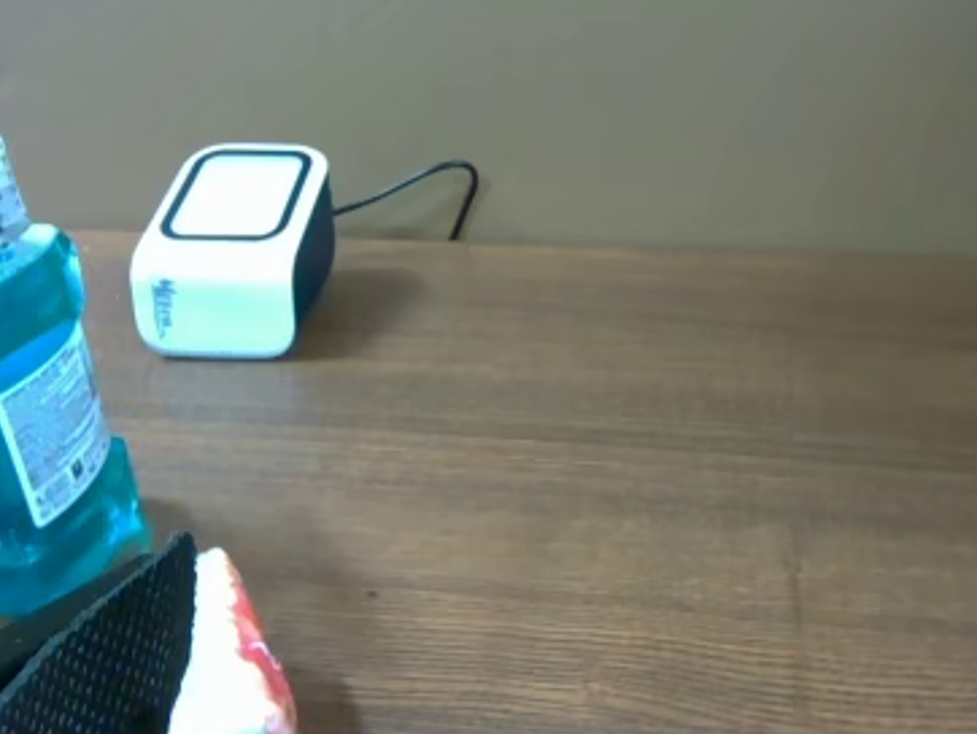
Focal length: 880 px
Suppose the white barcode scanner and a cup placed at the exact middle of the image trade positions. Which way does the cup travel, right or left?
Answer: left
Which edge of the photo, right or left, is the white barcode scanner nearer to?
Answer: left
